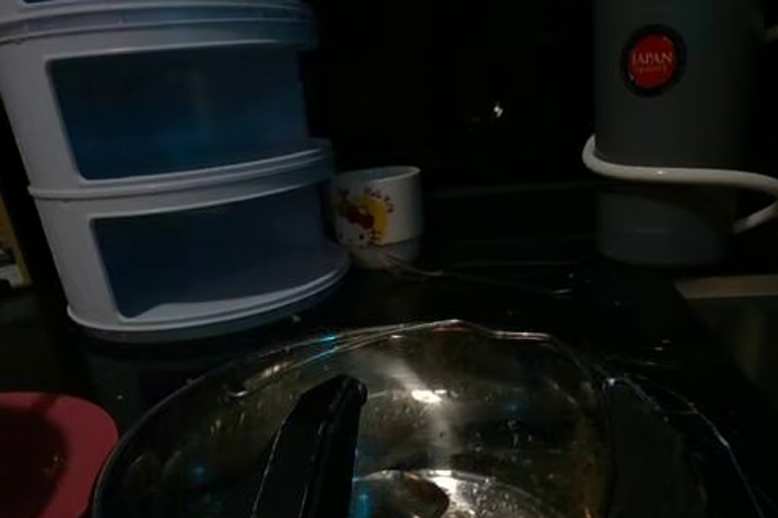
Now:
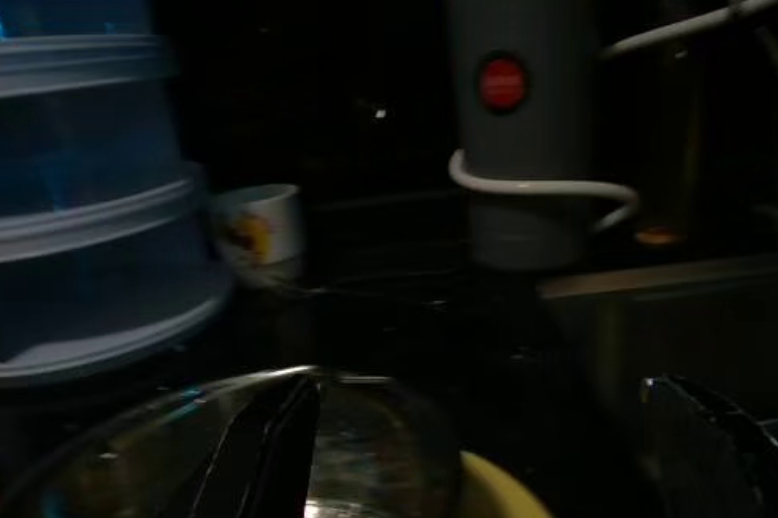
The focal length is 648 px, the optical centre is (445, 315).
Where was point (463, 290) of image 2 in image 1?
[589, 282]
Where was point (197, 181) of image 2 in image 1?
[324, 152]
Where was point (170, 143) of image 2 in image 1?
[299, 117]
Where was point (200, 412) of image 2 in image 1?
[332, 360]
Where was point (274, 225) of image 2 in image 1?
[395, 205]
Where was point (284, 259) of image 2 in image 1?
[401, 240]
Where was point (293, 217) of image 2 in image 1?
[414, 199]
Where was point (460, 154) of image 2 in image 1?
[595, 140]
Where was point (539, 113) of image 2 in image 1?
[691, 94]
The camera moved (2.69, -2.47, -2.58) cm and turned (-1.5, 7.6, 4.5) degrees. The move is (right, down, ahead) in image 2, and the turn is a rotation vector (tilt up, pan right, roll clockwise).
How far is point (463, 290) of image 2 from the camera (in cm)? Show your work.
Match in image 1: (589, 282)
Lens distortion: small
Without the rotation = (589, 282) rotated by (1.5, -7.6, -4.5) degrees = (498, 258)
Disparity in x = 498 - 463 = 35 px
Pixels from centre = 498 - 445 = 53 px
Depth = (focal length * move right - pixels from centre * move ahead) / disparity = (648 * 2.69 - 53 * (-2.58)) / 35 = (1743.12 - (-136.74)) / 35 = 1879.86 / 35 = 53.7 cm
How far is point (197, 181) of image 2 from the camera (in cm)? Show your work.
Match in image 1: (324, 152)
Lens distortion: small
Without the rotation = (324, 152) rotated by (1.5, -7.6, -4.5) degrees = (217, 142)
Disparity in y = 142 - 181 = -39 px
Pixels from centre = 142 - 315 = -173 px
Depth = (focal length * move down - pixels from centre * move ahead) / disparity = (648 * (-2.47) - (-173) * (-2.58)) / (-39) = (-1600.56 - 446.34) / (-39) = -2046.9 / (-39) = 52.5 cm
